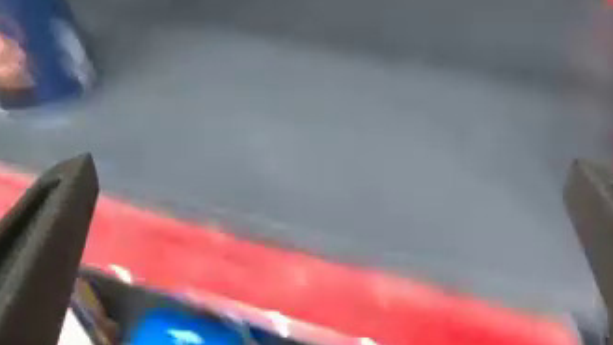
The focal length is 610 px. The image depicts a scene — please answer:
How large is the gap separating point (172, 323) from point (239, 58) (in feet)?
1.053

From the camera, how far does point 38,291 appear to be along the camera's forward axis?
94mm

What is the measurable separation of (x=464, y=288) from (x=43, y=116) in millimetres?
260

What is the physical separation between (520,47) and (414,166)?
4.62 inches

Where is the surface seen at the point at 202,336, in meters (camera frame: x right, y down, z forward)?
(-0.103, 0.161, 0.585)

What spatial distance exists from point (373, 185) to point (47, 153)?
0.184m

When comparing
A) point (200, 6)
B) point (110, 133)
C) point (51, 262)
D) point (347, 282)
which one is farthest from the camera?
point (200, 6)

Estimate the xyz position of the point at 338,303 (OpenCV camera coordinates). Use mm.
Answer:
(15, 62, 285)

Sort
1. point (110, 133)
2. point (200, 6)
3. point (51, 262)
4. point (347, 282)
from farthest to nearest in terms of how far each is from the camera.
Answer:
point (200, 6), point (110, 133), point (347, 282), point (51, 262)

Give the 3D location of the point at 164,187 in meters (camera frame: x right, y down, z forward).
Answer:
(-0.076, 0.008, 0.321)

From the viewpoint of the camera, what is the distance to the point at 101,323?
0.676 metres

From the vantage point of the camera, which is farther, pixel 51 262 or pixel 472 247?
pixel 472 247

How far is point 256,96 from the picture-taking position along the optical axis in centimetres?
36.2

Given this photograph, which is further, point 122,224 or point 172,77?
point 172,77

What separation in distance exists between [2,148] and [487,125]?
0.897 ft

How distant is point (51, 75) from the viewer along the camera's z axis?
1.138 ft

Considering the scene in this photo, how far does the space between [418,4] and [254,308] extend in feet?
0.759

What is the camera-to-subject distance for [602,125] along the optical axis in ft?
1.071

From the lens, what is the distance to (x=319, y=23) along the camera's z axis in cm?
40.4

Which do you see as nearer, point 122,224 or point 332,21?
point 122,224

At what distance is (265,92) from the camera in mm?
364

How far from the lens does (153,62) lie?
1.281 ft

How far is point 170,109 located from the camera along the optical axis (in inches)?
14.18
